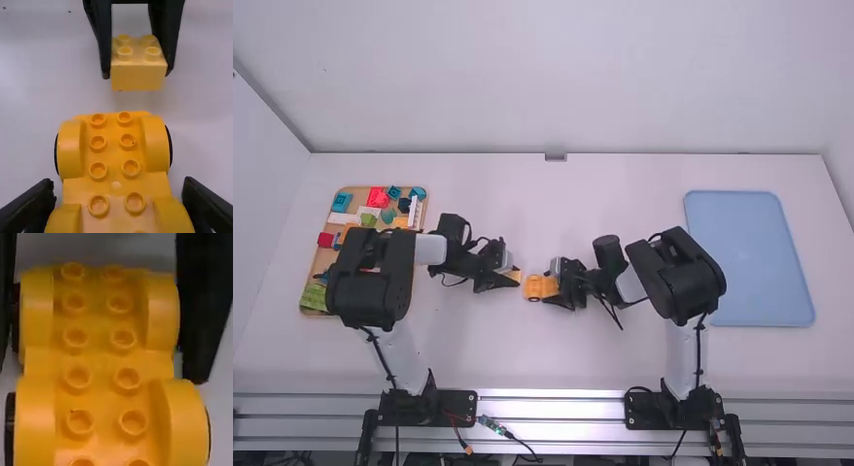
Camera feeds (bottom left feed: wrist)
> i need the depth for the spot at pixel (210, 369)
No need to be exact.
147 mm.
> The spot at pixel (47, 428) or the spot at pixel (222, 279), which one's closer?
The spot at pixel (47, 428).
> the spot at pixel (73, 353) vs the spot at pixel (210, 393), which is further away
The spot at pixel (210, 393).
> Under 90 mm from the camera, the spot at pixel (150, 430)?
No.
